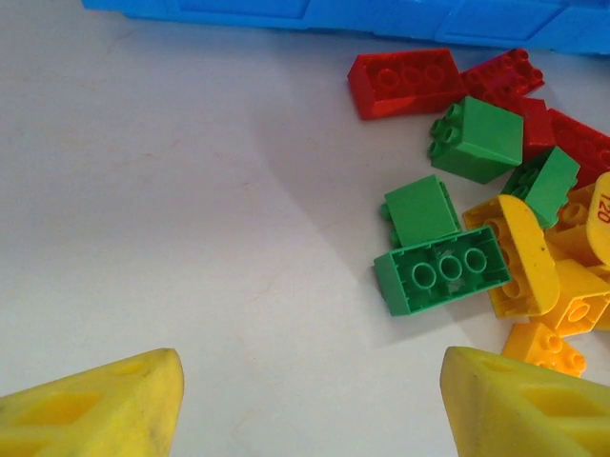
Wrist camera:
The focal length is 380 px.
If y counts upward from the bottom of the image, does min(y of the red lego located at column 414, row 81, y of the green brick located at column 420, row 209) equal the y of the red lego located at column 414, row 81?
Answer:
no
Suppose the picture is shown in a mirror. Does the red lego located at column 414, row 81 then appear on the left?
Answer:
yes
